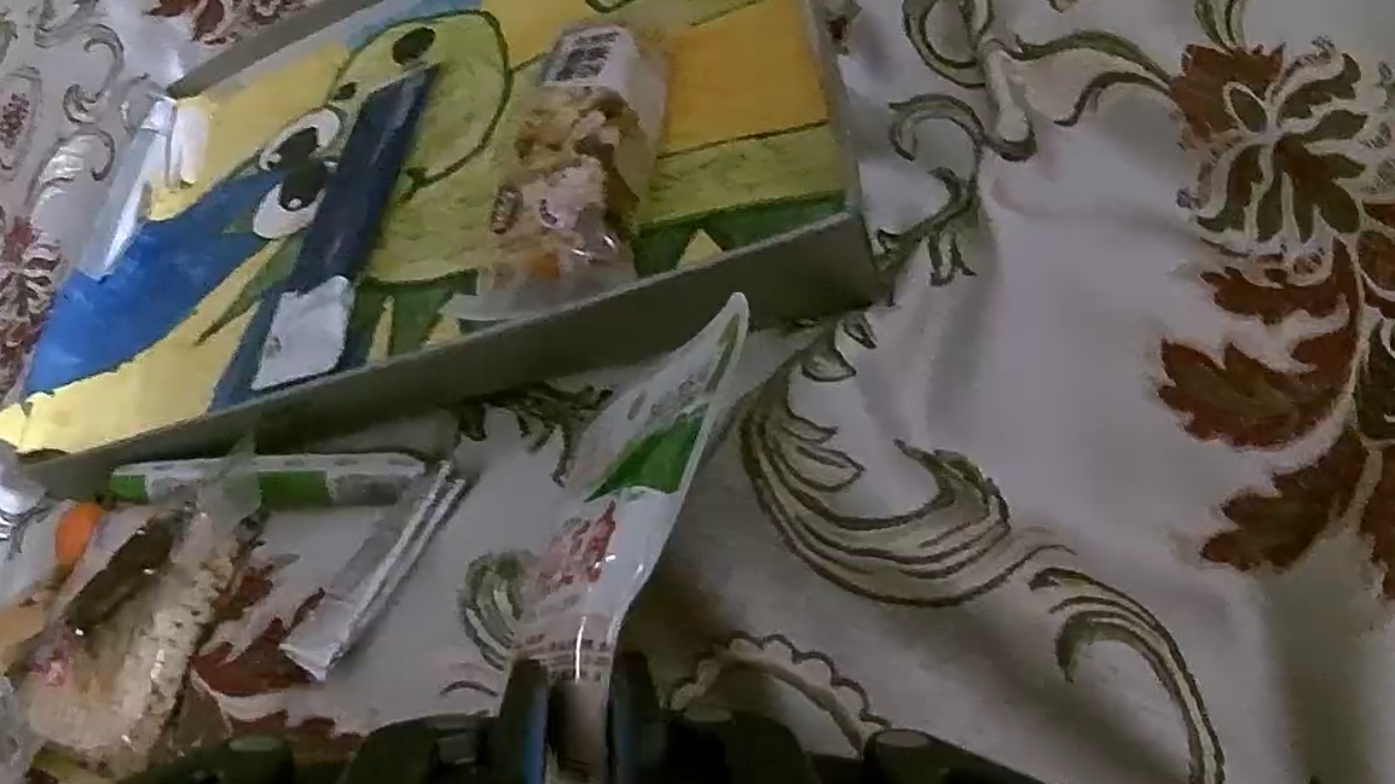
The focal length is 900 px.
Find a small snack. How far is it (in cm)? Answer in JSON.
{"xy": [578, 168], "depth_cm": 25.9}
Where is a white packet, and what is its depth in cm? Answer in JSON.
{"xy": [572, 648], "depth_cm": 12.7}
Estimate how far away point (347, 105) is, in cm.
40.7
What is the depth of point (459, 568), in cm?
23.9
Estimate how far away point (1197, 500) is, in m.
0.156
